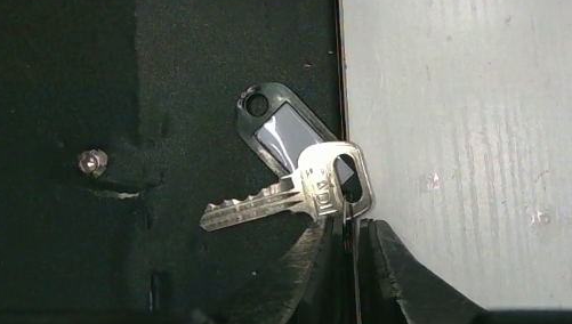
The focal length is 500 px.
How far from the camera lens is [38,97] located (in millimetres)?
166

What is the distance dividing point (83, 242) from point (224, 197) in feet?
0.15

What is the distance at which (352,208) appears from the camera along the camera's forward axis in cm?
14.9

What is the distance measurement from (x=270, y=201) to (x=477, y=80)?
7.3cm

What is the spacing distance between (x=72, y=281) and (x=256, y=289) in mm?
94

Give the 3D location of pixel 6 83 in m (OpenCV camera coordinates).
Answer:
(-0.086, -0.024, 0.167)

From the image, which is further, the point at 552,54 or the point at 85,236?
the point at 85,236

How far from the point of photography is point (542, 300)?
0.14 m

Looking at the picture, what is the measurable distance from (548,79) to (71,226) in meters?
0.15

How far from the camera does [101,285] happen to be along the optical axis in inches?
6.34

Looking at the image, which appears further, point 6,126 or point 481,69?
point 6,126

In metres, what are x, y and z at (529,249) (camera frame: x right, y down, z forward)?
(0.073, 0.026, 0.141)

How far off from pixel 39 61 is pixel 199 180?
0.205ft

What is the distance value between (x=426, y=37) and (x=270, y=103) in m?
0.05

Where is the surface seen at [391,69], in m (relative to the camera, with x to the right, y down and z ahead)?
(0.032, -0.029, 0.149)

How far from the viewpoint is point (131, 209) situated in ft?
0.53

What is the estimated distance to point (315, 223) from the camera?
143mm

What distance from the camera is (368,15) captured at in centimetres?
15.1

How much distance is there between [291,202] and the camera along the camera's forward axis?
152 mm

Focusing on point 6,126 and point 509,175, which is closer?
point 509,175

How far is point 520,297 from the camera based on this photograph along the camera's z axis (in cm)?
14.1
